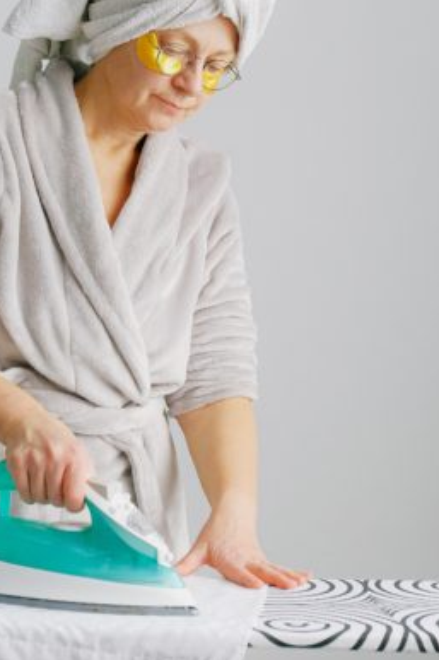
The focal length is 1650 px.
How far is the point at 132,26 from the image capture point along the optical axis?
5.80 ft

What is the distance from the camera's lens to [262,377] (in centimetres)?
265

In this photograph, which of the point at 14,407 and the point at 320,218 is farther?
the point at 320,218

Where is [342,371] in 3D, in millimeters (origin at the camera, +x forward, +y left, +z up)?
(2662, -197, -67)

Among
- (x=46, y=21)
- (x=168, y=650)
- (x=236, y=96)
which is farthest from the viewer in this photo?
(x=236, y=96)

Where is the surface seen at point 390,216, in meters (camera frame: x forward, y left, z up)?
(2.67, -0.28, 0.18)

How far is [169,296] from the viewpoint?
191 cm

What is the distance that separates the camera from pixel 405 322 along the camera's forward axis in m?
2.67

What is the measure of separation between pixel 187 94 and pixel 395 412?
0.99m

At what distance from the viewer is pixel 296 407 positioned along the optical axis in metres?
2.66

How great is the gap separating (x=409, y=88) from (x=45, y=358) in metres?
1.08

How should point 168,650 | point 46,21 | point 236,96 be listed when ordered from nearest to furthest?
point 168,650 < point 46,21 < point 236,96

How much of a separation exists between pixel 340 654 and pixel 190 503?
0.35 meters

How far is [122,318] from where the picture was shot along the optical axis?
181cm

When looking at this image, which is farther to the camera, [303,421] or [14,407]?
[303,421]

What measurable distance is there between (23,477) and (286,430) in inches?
46.4

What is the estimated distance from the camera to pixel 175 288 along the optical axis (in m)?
1.92

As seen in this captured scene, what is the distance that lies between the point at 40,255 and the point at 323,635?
58cm

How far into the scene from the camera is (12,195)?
1.81 m

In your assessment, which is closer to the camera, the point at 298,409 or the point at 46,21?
the point at 46,21

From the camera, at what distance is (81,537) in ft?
4.92

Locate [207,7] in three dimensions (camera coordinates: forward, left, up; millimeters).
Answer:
(1761, 13, 345)

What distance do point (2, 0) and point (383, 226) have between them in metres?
0.70
